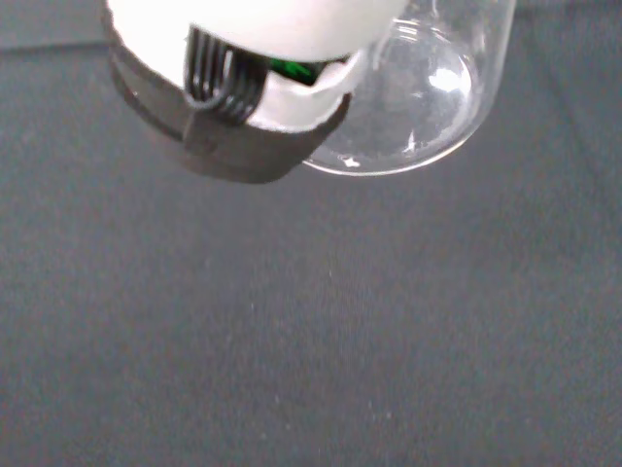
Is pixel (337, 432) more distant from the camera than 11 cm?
yes
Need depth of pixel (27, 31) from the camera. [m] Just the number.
0.418
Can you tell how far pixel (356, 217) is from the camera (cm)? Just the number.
29.4
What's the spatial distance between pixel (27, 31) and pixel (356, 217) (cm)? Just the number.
28.6
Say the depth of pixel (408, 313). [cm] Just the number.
25.7
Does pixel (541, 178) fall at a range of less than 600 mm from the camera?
yes
